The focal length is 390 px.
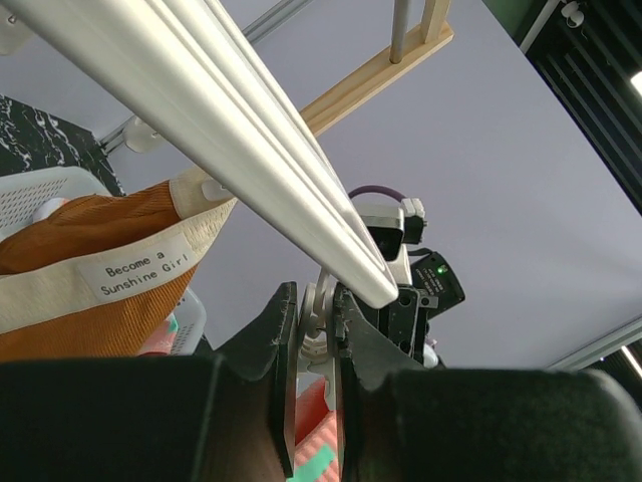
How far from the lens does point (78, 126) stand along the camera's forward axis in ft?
3.09

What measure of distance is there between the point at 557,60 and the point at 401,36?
3.08m

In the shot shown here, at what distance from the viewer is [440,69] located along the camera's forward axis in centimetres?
87.4

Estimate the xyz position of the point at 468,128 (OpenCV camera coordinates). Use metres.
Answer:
(0.325, -0.259, 0.864)

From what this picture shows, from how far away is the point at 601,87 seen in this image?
2504mm

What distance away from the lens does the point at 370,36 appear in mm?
924

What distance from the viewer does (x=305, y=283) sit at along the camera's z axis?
0.94 metres

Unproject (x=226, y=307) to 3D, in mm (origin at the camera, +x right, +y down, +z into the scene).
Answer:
(-240, 157, 972)

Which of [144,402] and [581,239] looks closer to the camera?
[144,402]

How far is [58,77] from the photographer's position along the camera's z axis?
0.79 meters

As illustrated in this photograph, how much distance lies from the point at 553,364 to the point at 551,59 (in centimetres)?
263.6

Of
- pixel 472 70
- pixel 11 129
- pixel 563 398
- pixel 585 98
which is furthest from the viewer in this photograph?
pixel 585 98

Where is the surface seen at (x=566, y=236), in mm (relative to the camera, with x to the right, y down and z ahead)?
(518, -17, 824)

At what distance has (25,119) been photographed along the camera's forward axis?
0.77 metres

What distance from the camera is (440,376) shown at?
0.04 metres

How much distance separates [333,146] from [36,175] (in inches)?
23.18

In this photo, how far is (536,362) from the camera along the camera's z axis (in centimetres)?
83.2

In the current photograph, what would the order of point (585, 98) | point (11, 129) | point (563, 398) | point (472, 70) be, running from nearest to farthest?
point (563, 398), point (11, 129), point (472, 70), point (585, 98)

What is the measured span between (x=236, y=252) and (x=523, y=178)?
68.2 centimetres

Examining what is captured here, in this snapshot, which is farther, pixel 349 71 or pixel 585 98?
pixel 585 98

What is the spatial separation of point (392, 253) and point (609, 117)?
118.89 inches

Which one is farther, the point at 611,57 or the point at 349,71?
the point at 611,57

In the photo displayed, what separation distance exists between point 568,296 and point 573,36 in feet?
7.67
